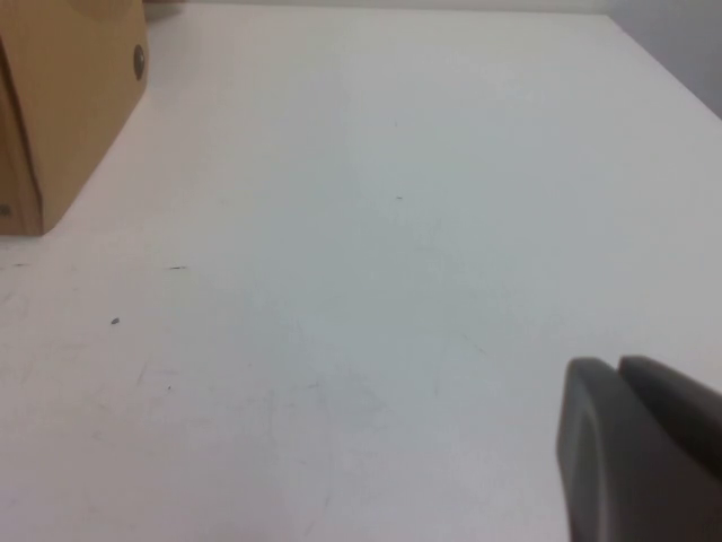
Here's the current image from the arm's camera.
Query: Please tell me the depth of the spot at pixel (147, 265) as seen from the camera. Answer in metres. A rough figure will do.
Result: I'd estimate 0.36 metres.
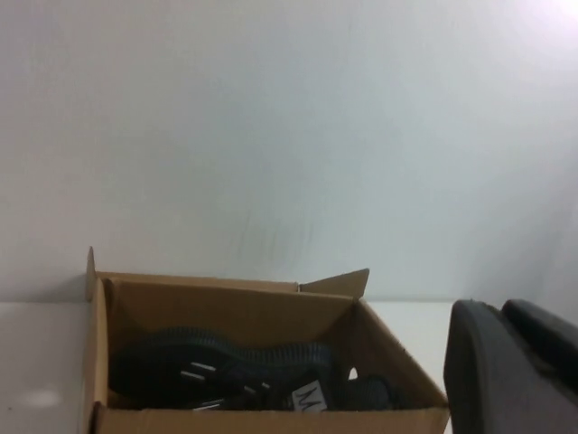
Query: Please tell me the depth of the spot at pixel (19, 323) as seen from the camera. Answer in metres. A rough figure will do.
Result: I'd estimate 0.69 metres.
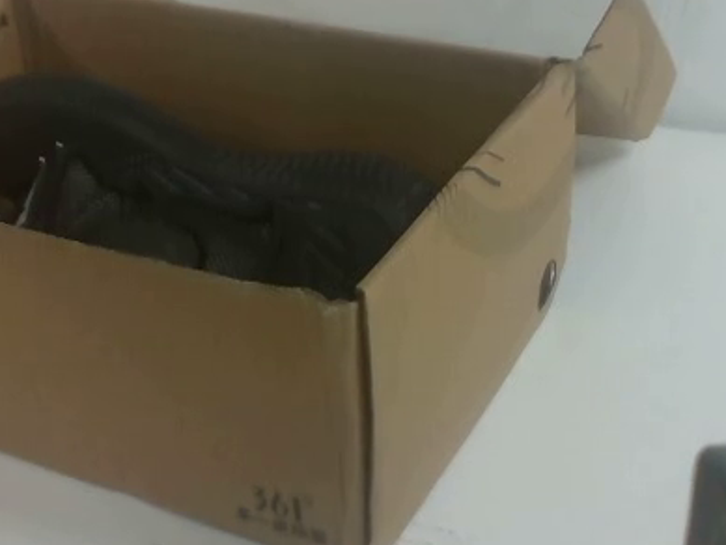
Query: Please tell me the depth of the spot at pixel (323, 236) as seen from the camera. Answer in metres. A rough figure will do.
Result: I'd estimate 0.49 metres.
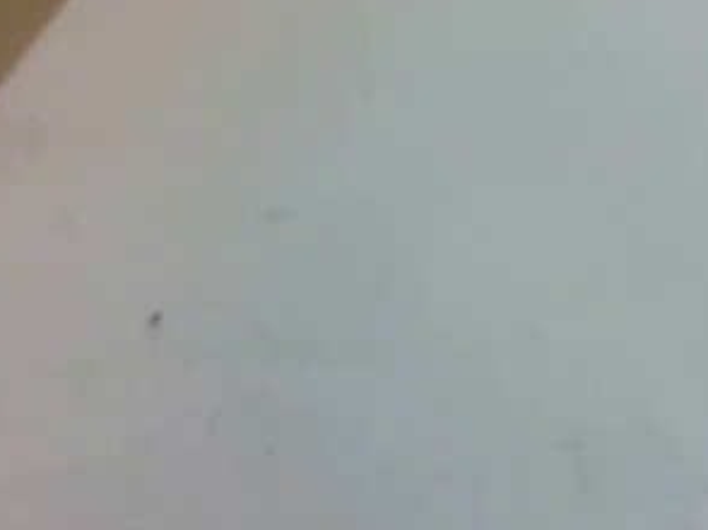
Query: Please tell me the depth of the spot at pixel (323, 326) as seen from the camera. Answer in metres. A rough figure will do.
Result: I'd estimate 0.33 metres.
